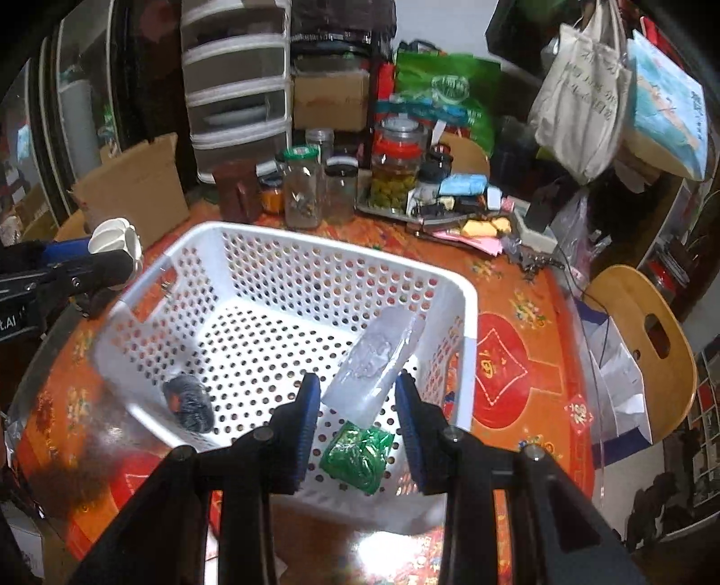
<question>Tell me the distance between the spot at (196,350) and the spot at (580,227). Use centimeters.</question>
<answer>86.3 cm</answer>
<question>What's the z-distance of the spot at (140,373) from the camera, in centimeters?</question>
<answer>21.6 cm</answer>
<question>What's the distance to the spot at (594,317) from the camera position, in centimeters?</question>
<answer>41.9 cm</answer>
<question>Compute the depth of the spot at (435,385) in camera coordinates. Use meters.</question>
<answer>0.226 m</answer>
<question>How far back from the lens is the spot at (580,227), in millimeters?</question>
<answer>531 mm</answer>
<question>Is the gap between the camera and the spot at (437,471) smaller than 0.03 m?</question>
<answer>No</answer>
